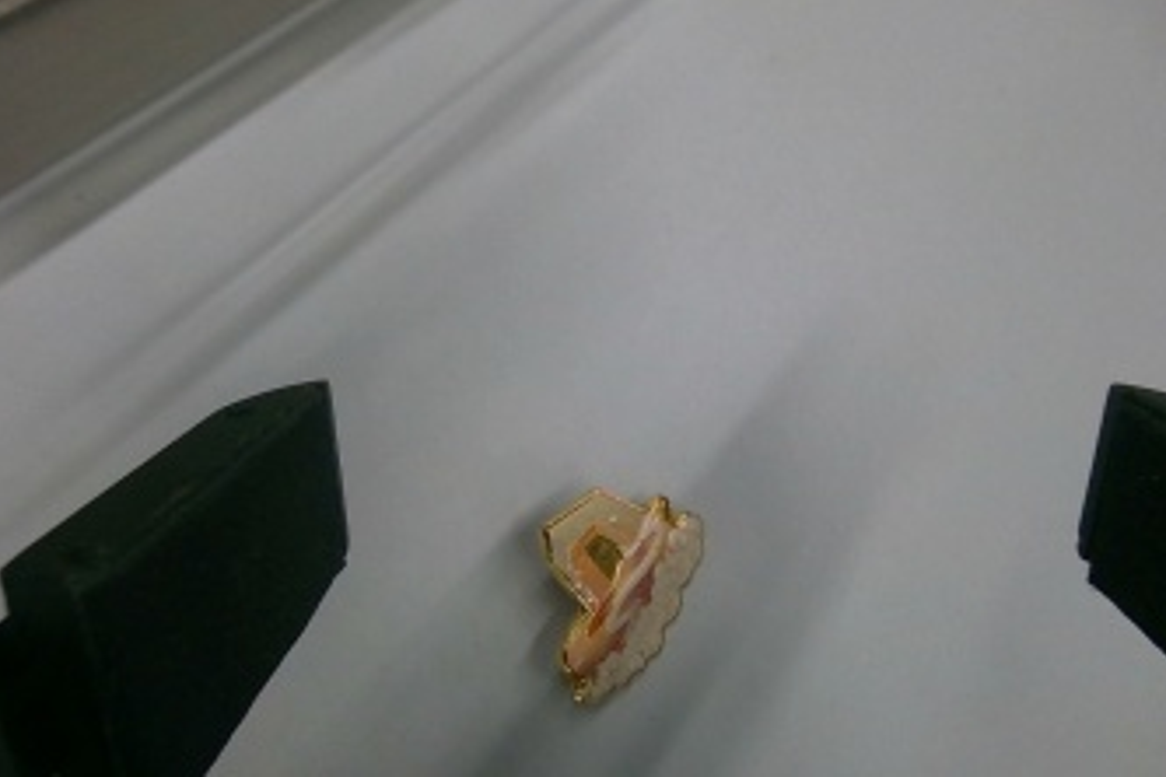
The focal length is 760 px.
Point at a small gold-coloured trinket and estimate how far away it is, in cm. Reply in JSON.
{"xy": [621, 547], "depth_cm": 13.7}
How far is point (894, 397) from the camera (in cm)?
17.4
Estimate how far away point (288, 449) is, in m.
0.08
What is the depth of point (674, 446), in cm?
15.9
